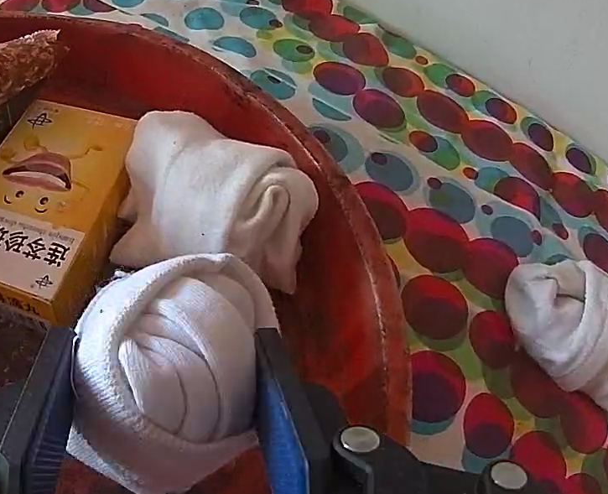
<question>Of the white rolled sock at [164, 380] and the dotted cloth at [541, 178], which has the smaller depth?</question>
<answer>white rolled sock</answer>
<question>What distance is the red basin at [366, 246] from the camera at? I need it in millimeters. Number only.</question>
<answer>170</answer>
<question>the depth at the spot at pixel [383, 364]? I need it in millimeters. Number only.</question>
<answer>147</answer>
<question>Compute the depth of the spot at pixel [141, 161] in camera coordinates. I need it in millimeters. Number only.</question>
<answer>166</answer>
<question>What's the range from the camera to the spot at pixel [329, 146]? I need it in millimeters. Number only.</question>
<answer>249</answer>
